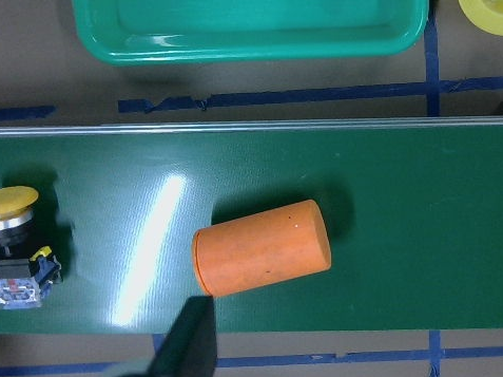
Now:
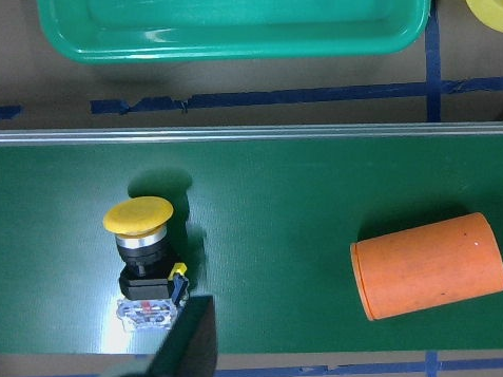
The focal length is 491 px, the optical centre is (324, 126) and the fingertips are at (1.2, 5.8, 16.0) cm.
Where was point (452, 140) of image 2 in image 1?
[445, 131]
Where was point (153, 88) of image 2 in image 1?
[176, 88]
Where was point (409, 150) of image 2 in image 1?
[406, 140]
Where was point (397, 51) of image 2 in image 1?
[398, 52]
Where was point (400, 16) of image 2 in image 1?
[400, 20]
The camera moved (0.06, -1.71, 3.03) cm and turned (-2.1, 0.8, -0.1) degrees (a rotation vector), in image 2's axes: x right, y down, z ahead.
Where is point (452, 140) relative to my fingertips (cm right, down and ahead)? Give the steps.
Match in image 1: (445, 131)
Lens distortion: small
With the camera's turn undone = (445, 131) rotated by (2.1, -0.8, 0.1) degrees = (438, 113)
Disparity in y = 113 - 140 = -27 px
Pixels from centre = 113 - 126 = -13 px
Depth = (focal length × move down - pixels from centre × move ahead) / disparity = (491 × (-1.71) - (-13) × 3.03) / (-27) = (-839.61 - (-39.39)) / (-27) = -800.22 / (-27) = 29.6 cm
Right of the camera = (x - centre x) × depth / focal length = (452 - 324) × 29.6 / 491 = 7.7 cm
Down from the camera = (y - centre y) × depth / focal length = (140 - 126) × 29.6 / 491 = 0.8 cm
From the fingertips = (right, down, depth) - fingertips = (7.7, 0.8, 29.6) - (1.2, 5.8, 16.0) = (6.5, -5.0, 13.6) cm
Is that point where the fingertips would close? no
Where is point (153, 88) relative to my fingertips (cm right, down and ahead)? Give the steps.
Match in image 1: (176, 88)
Lens distortion: small
With the camera's turn undone = (176, 88) rotated by (2.1, -0.8, 0.1) degrees = (168, 69)
Disparity in y = 69 - 88 = -19 px
Pixels from centre = 69 - 126 = -57 px
Depth = (focal length × move down - pixels from centre × move ahead) / disparity = (491 × (-1.71) - (-57) × 3.03) / (-19) = (-839.61 - (-172.71)) / (-19) = -666.9 / (-19) = 35.1 cm
Right of the camera = (x - centre x) × depth / focal length = (153 - 324) × 35.1 / 491 = -12.2 cm
Down from the camera = (y - centre y) × depth / focal length = (88 - 126) × 35.1 / 491 = -2.7 cm
From the fingertips = (right, down, depth) - fingertips = (-12.2, -2.7, 35.1) - (1.2, 5.8, 16.0) = (-13.4, -8.5, 19.1) cm
Is that point where the fingertips would close? no
